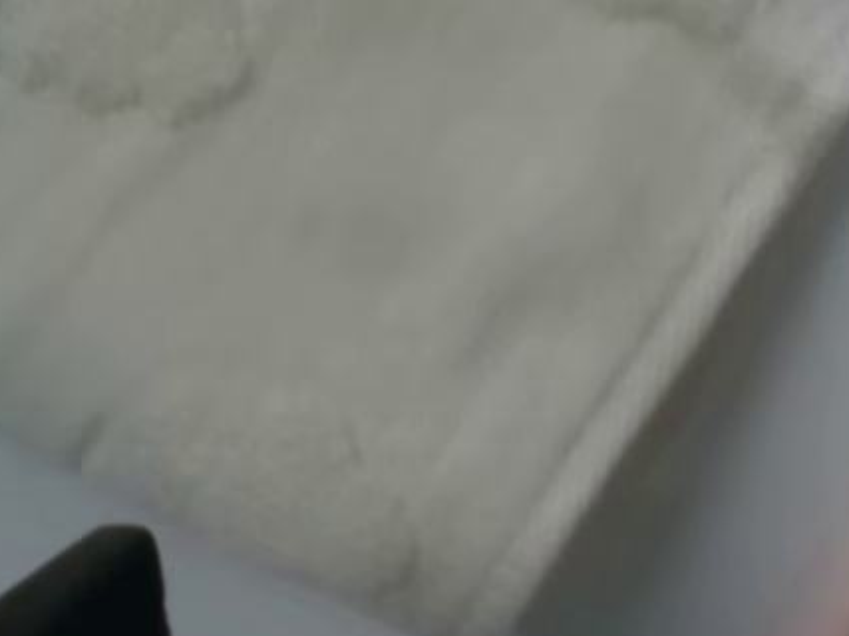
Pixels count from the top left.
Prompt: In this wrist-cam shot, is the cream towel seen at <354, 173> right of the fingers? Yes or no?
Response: no

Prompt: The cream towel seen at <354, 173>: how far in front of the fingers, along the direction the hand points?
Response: 6.2 centimeters

